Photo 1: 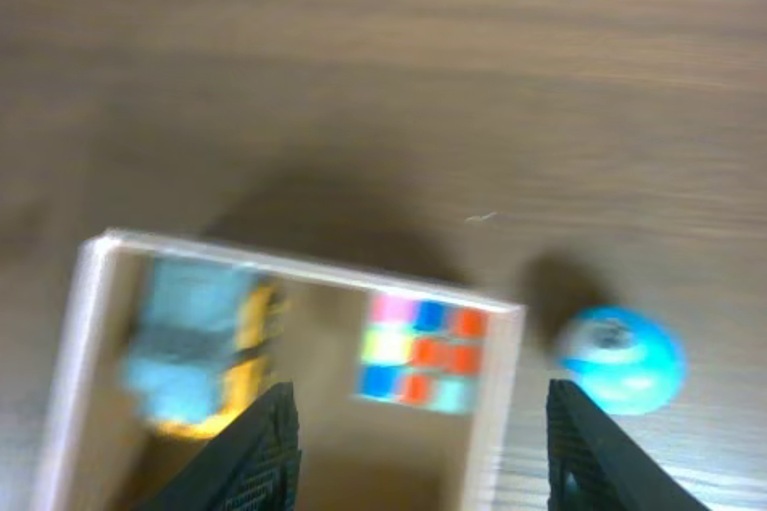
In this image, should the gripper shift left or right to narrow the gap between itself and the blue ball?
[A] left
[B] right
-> [B] right
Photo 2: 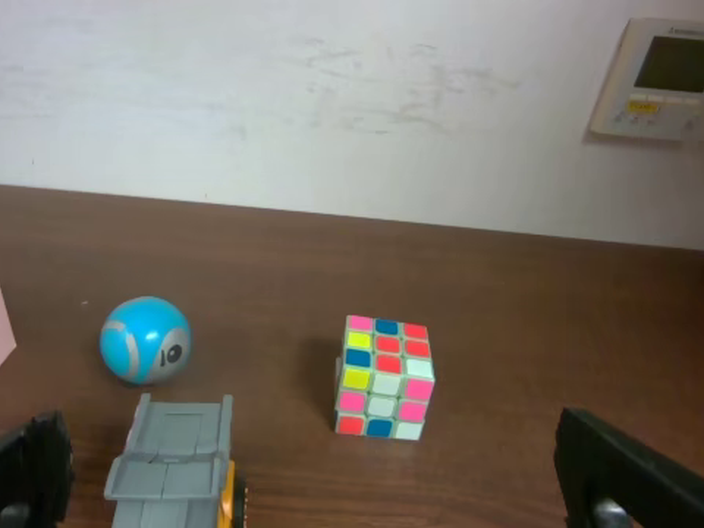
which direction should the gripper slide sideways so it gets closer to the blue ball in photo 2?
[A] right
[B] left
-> [B] left
